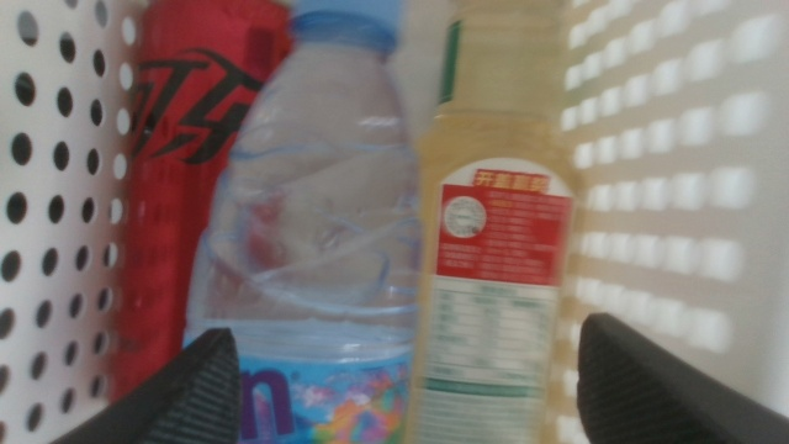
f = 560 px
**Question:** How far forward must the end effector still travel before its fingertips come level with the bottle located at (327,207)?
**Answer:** 3.8 centimetres.

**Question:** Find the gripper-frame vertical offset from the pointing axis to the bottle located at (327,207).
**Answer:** Up 2.3 centimetres.

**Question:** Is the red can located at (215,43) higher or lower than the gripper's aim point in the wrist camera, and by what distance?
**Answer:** Up 6.1 centimetres.

